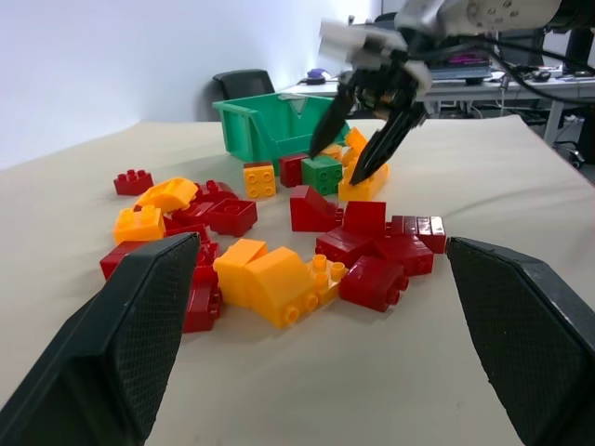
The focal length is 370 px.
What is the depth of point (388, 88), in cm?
31.3
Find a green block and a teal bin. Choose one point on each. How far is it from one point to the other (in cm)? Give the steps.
Green block: pixel (323, 171), depth ≈ 37.1 cm
Teal bin: pixel (257, 130), depth ≈ 42.6 cm
Offset in the image plane ≈ 9.2 cm
Depth offset = 42.6 − 37.1 = 5.5 cm
Distance = √(offset in the image plane² + depth offset²) = √(9.2² + 5.5²) = 10.7 cm
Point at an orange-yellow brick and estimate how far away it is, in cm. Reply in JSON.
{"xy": [143, 225], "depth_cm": 28.1}
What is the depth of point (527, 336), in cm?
6.9
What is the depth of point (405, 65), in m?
0.301
